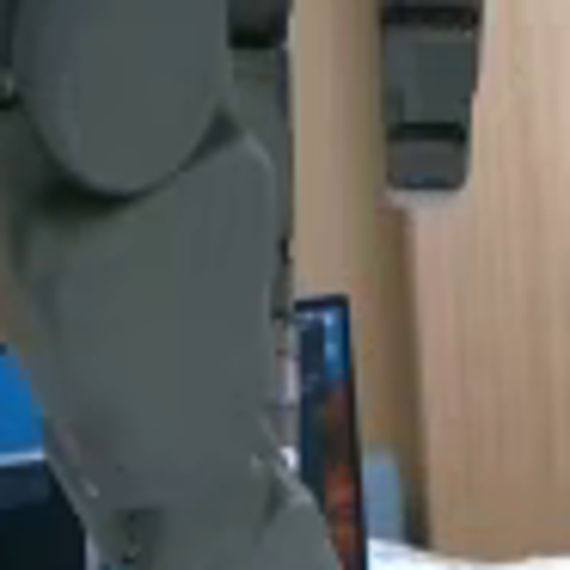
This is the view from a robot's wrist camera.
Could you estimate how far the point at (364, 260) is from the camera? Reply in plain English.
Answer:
It's about 2.64 metres away.
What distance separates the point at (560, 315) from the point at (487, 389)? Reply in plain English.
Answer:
Roughly 0.29 metres.
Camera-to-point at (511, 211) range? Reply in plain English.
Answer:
Approximately 2.44 metres.
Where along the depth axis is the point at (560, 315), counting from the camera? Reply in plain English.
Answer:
About 2.43 metres from the camera.
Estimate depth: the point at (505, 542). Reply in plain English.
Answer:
Maybe 2.36 metres.
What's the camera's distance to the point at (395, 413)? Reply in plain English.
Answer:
Roughly 2.61 metres.
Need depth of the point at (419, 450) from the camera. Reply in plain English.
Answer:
2.46 metres.
